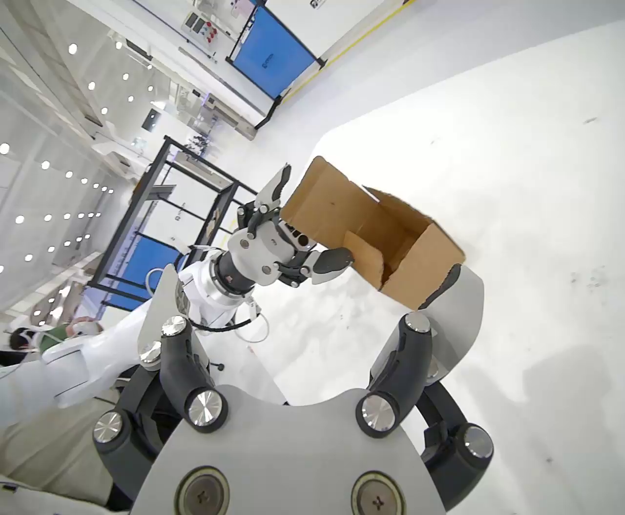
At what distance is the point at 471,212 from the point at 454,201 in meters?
0.029

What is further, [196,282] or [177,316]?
[196,282]

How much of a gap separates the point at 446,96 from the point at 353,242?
0.325m

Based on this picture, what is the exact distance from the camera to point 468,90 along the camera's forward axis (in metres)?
0.333

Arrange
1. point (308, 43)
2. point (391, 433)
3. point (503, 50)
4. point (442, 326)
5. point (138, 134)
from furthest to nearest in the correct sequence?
point (138, 134), point (308, 43), point (503, 50), point (442, 326), point (391, 433)

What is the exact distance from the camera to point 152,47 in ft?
10.010

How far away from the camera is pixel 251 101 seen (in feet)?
12.500

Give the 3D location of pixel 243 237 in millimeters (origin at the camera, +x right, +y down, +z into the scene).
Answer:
(-61, -11, 263)

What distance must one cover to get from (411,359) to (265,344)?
46.1cm

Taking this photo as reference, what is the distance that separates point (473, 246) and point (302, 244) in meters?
0.193

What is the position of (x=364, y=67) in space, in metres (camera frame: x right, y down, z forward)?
(0.689, -1.858, 2.313)

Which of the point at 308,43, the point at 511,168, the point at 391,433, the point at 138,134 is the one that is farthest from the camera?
the point at 138,134

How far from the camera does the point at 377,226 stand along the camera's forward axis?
289 mm

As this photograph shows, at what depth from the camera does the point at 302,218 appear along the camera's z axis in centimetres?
25.5

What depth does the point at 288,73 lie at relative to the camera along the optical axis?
3.559m

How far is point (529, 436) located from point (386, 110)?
0.550 meters

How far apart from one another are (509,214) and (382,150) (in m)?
0.272

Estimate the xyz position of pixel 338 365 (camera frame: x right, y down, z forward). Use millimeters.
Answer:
(57, 168, 329)

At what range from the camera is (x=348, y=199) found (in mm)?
266

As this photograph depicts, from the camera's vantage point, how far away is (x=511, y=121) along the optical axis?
0.855 ft

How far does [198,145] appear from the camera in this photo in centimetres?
483.2

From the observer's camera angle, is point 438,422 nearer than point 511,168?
Yes

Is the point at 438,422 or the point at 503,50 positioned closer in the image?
the point at 438,422
